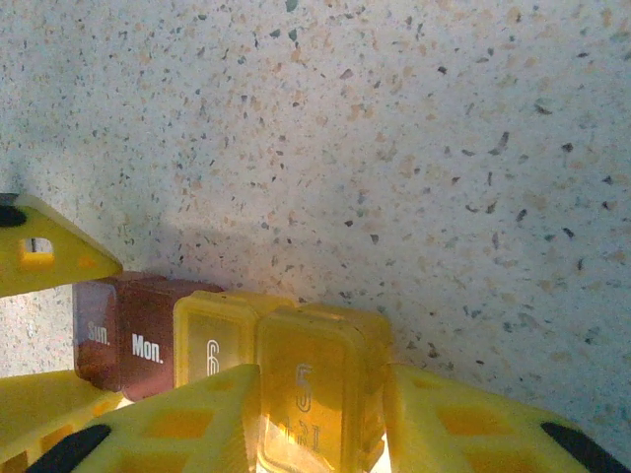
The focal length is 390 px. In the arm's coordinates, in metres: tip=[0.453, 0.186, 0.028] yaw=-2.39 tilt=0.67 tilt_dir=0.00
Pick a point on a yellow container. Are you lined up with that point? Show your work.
Yellow container: at (322, 354)
Going straight down, the gripper lands at: (322, 383)
Gap right in the image ~ 0.003 m
Gap up in the image ~ 0.009 m
Image right, in the arm's axes = (cos(yaw), sin(yaw)) = (cos(-2.39), sin(-2.39)) = (-0.731, -0.683)
Image up, in the arm's axes = (-sin(yaw), cos(yaw)) = (0.683, -0.731)
Move = gap right * image right + gap up * image up = 0.003 * (-0.731, -0.683) + 0.009 * (0.683, -0.731) = (0.004, -0.009) m
New position = tip + move = (0.453, 0.186) + (0.004, -0.009) = (0.457, 0.177) m
Length of the move = sqrt(0.004**2 + (-0.009)**2) = 0.010 m
Lined up (within 0.02 m)? 0.010 < 0.02, so yes
